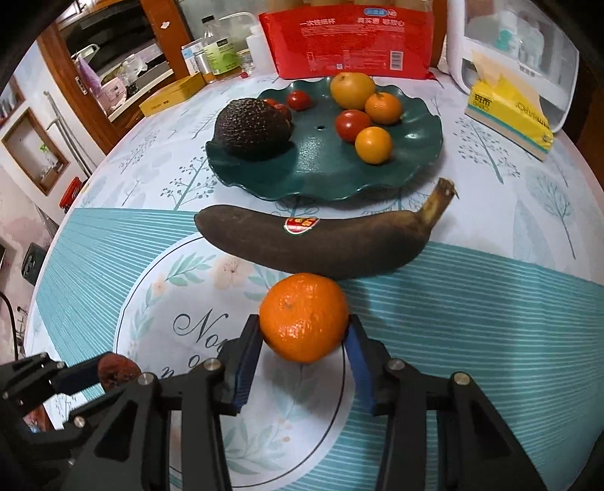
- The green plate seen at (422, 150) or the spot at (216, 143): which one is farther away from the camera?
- The spot at (216, 143) is further.
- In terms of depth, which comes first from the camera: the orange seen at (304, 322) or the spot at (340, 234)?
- The orange seen at (304, 322) is in front.
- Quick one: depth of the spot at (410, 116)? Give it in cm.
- It's roughly 19.2 centimeters from the lens.
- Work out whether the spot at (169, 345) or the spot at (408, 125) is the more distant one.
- The spot at (408, 125) is farther.
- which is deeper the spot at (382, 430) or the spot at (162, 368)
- Probably the spot at (162, 368).
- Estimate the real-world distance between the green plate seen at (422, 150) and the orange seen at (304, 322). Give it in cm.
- 16.4 centimeters or so.
